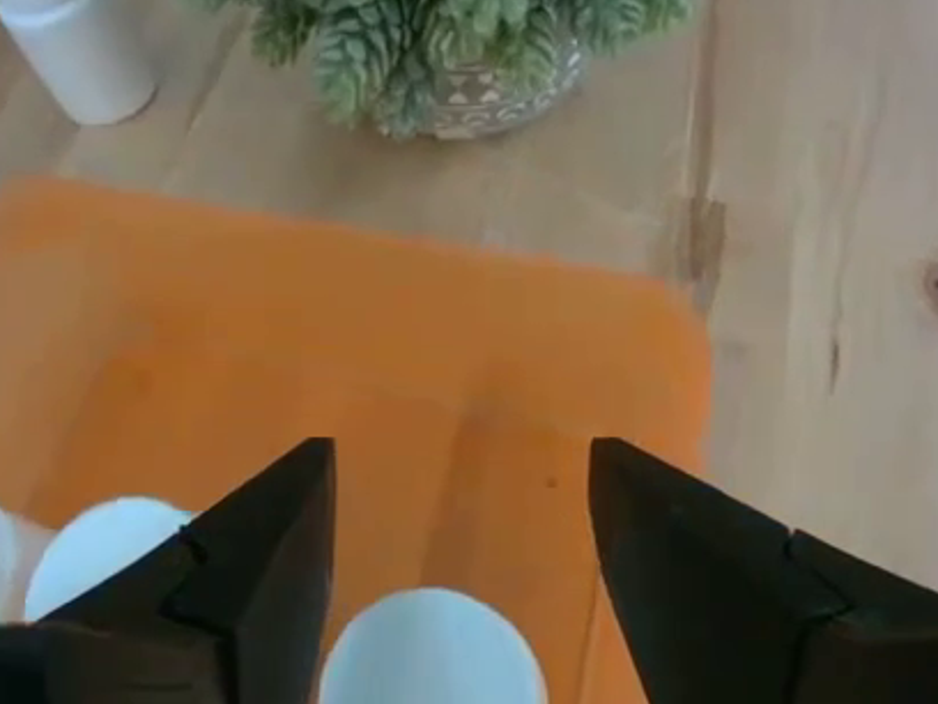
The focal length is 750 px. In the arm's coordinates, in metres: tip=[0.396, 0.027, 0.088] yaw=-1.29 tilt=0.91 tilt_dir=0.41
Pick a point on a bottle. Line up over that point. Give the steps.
Bottle: at (93, 31)
Where the gripper would land: (510, 616)
Error right in the picture ~ -0.131 m
Error up in the picture ~ 0.195 m
Picture right, in the arm's axes = (cos(yaw), sin(yaw)) = (cos(-1.29), sin(-1.29)) = (0.277, -0.961)
Picture up, in the arm's axes = (-sin(yaw), cos(yaw)) = (0.961, 0.277)
Move = error right * picture right + error up * picture up = -0.131 * (0.277, -0.961) + 0.195 * (0.961, 0.277) = (0.151, 0.180) m
Target = tip + move = (0.396, 0.027) + (0.151, 0.180) = (0.547, 0.207) m
Distance to move = sqrt(0.151**2 + 0.180**2) = 0.235 m
Lined up before the move (within 0.02 m)? 0.235 >= 0.02, so no
